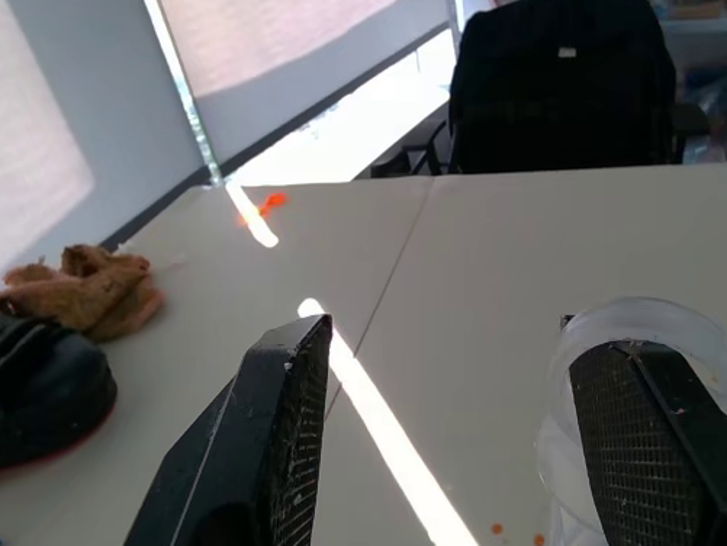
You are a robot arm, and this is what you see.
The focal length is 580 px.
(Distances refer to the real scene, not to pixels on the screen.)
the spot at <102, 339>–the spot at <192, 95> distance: 69 cm.
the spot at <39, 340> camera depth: 48 cm.
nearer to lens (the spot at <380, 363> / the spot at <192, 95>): The spot at <380, 363>.
